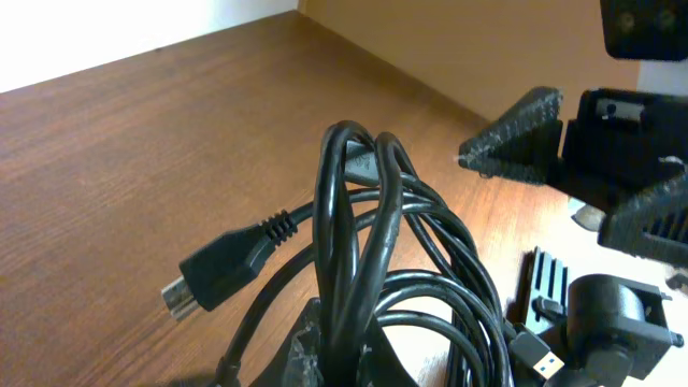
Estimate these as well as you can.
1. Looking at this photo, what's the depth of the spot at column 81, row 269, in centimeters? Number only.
35.2
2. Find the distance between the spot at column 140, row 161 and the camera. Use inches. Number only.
18.2
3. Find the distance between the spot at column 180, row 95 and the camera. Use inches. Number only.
22.5
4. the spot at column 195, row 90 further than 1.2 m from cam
no
